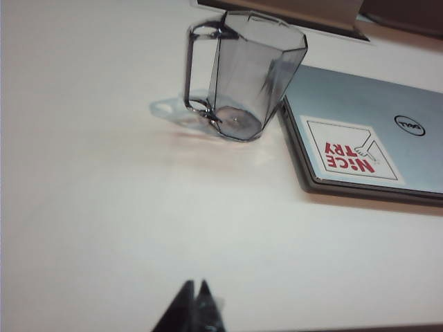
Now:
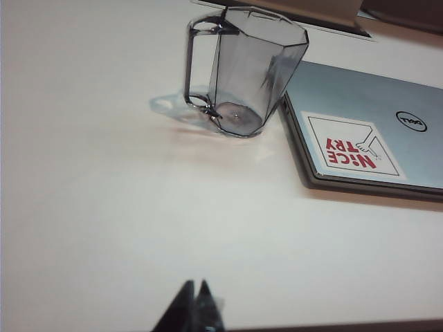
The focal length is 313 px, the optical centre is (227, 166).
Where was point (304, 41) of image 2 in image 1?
[303, 45]
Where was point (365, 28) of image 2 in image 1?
[364, 32]
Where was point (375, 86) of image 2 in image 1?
[374, 90]
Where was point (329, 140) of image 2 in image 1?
[328, 144]
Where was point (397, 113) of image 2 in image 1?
[396, 117]
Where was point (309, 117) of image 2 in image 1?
[308, 121]
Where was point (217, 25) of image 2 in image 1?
[217, 30]
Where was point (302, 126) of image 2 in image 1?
[301, 130]
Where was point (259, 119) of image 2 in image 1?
[258, 123]
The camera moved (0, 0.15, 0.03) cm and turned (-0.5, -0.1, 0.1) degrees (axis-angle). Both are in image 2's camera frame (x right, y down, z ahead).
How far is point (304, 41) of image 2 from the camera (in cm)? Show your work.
In image 1: (303, 45)
Lens distortion: small
Without the rotation = (303, 45) rotated by (0.5, 0.1, -0.1) degrees = (304, 42)
Shift in y = 42 - 41 = 1 px, too small to triangulate
Estimated depth ~ 27.3 cm
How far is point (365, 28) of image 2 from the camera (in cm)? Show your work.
In image 1: (364, 32)
Lens distortion: small
Without the rotation = (364, 32) rotated by (0.5, 0.1, -0.1) degrees = (365, 28)
Shift in x = 365 - 365 = 0 px, too small to triangulate
Estimated depth ~ 71.1 cm
